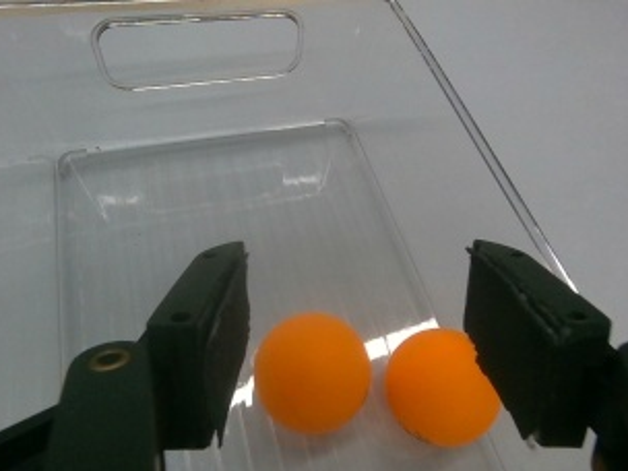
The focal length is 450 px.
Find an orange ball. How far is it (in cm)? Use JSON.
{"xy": [312, 368], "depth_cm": 15.2}
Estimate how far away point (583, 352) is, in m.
0.069
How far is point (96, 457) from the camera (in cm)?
5.0
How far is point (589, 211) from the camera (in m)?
0.246
